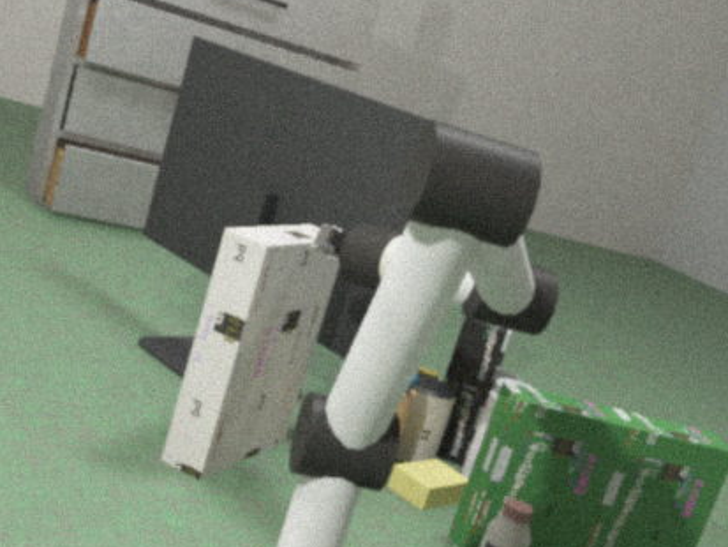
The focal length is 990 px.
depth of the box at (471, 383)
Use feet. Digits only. 4
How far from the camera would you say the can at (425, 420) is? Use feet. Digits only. 4
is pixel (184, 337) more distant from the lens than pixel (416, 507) yep
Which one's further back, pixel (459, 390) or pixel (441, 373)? pixel (441, 373)
